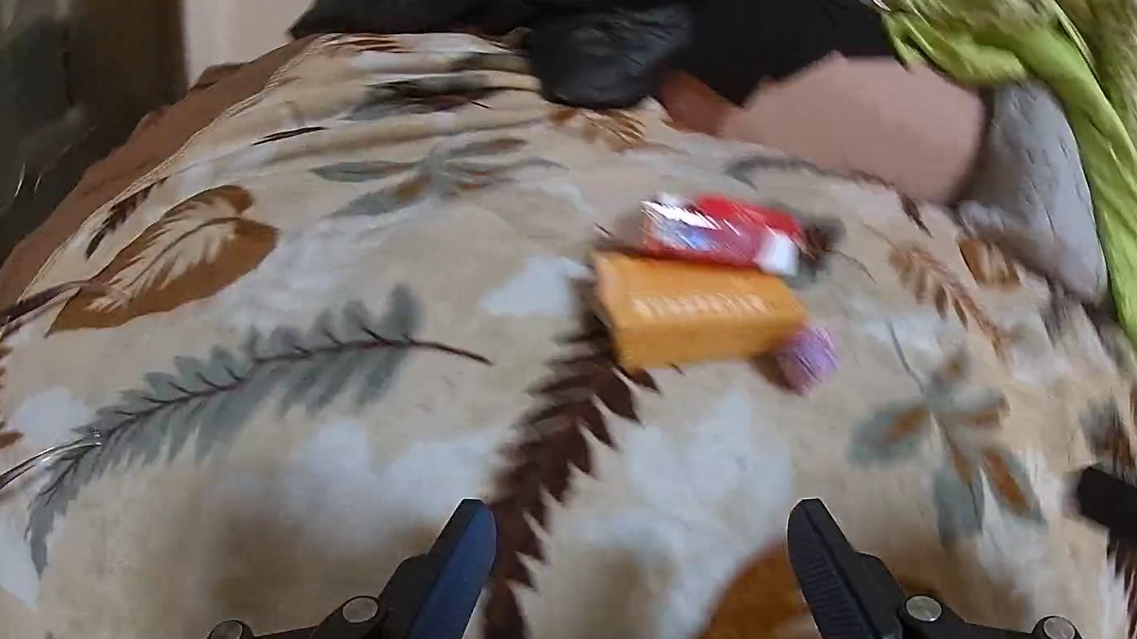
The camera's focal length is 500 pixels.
Q: Is the width of the orange box above 2 centimeters? True or false?
A: True
Q: Let me know the depth of the leaf-patterned blanket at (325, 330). Use centimeters.
A: 18.4 centimeters
Q: Out of the grey pillow and the orange box, which one is the farther away?
A: The grey pillow
